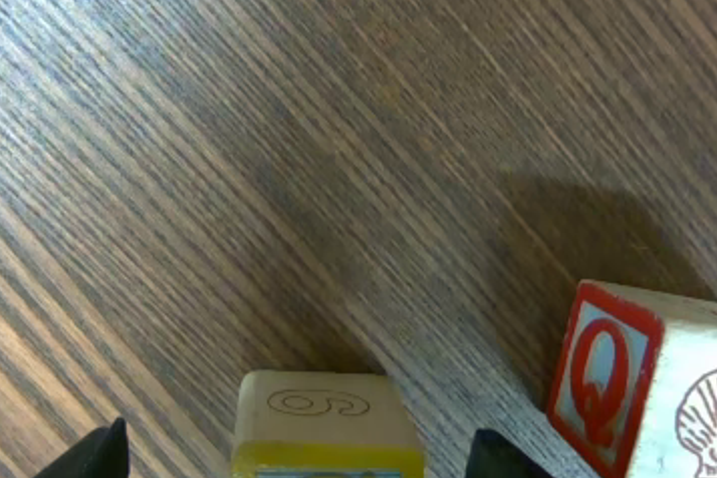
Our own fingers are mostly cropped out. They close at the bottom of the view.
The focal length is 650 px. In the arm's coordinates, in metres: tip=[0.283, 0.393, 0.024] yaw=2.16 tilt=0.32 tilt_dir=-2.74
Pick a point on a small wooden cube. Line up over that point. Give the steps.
Small wooden cube: at (328, 460)
Spot straight below the gripper: (295, 460)
Gap right in the image: about 0.005 m
Gap up in the image: about 0.002 m
Image right, in the arm's axes = (cos(yaw), sin(yaw)) = (cos(2.16), sin(2.16)) = (-0.556, 0.831)
Image up, in the arm's axes = (-sin(yaw), cos(yaw)) = (-0.831, -0.556)
Move = gap right * image right + gap up * image up = 0.005 * (-0.556, 0.831) + 0.002 * (-0.831, -0.556) = (-0.004, 0.003) m
Target = tip + move = (0.283, 0.393) + (-0.004, 0.003) = (0.279, 0.396) m
Distance to move = sqrt((-0.004)^2 + 0.003^2) = 0.005 m
Already lined up (within 0.02 m)? 0.005 < 0.02, so yes
